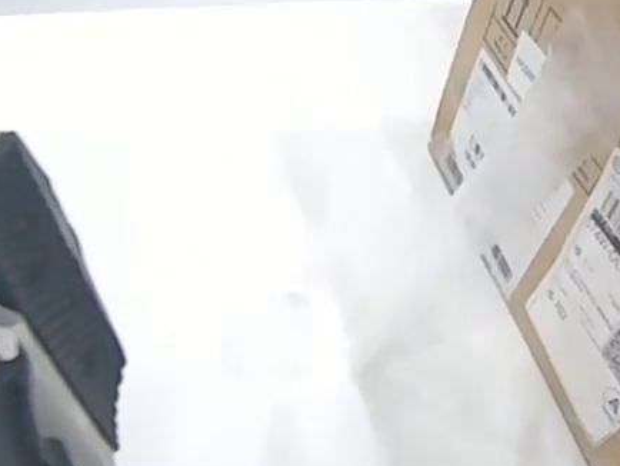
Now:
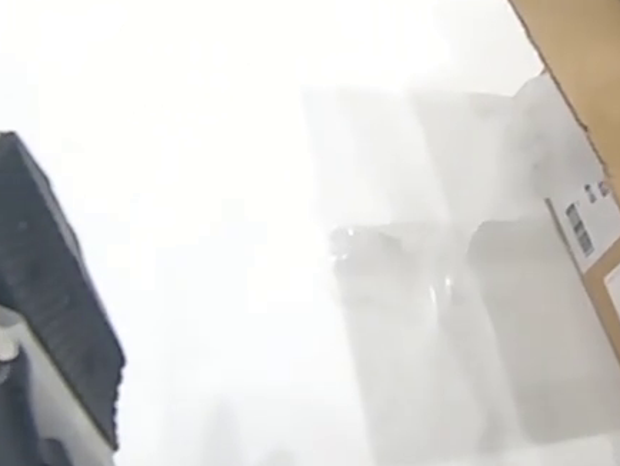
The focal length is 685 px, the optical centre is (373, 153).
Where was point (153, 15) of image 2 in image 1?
[39, 93]
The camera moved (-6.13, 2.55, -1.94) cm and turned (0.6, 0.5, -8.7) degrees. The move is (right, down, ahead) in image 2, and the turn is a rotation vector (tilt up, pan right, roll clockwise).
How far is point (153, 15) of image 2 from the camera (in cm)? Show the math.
Match in image 1: (39, 93)
Lens distortion: too large to triangulate
Depth by eye: about 43.5 cm
